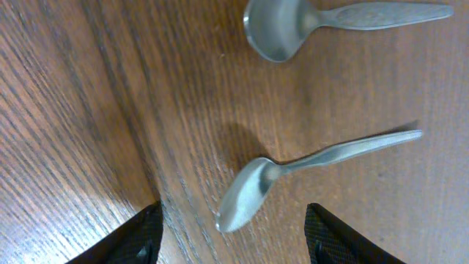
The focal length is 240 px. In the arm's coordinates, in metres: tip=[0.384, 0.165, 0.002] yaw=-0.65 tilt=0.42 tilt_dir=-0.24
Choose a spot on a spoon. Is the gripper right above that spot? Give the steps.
Spoon: at (258, 176)
Where the gripper would land: (221, 197)
Error right in the picture: about 0.018 m
Error up in the picture: about 0.008 m
Picture right, in the arm's axes = (cos(yaw), sin(yaw)) = (cos(-0.65), sin(-0.65)) = (0.796, -0.605)
Picture up, in the arm's axes = (-sin(yaw), cos(yaw)) = (0.605, 0.796)
Move = error right * picture right + error up * picture up = 0.018 * (0.796, -0.605) + 0.008 * (0.605, 0.796) = (0.019, -0.005) m
Target = tip + move = (0.384, 0.165) + (0.019, -0.005) = (0.403, 0.160) m
Distance to move = sqrt(0.019^2 + (-0.005)^2) = 0.01965 m
Lined up (within 0.02 m)? 0.01965 < 0.02, so yes
